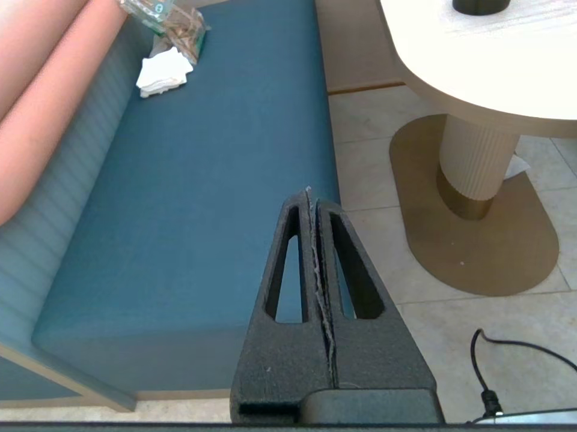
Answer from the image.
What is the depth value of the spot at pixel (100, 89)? 93.7 cm
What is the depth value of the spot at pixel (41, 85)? 72.2 cm
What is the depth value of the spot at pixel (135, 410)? 93.8 cm
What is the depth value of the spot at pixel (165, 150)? 88.5 cm
